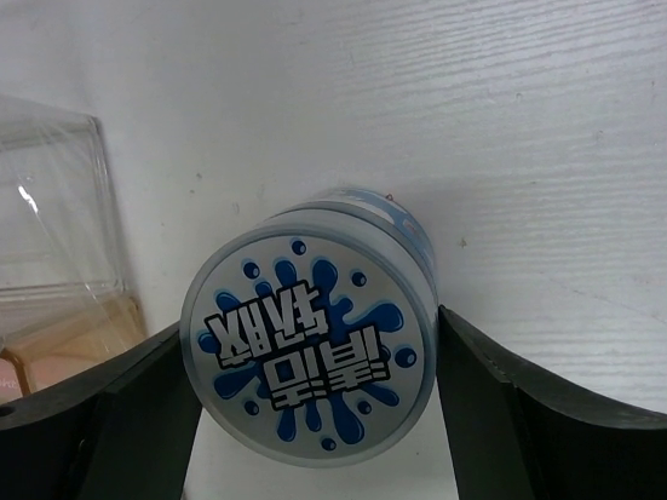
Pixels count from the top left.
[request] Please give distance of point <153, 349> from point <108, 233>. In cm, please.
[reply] 10.5 cm.
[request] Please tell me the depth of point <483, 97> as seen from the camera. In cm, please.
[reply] 15.7 cm.
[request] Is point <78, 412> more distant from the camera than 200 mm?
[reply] No.
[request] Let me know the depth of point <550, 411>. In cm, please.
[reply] 7.0 cm.
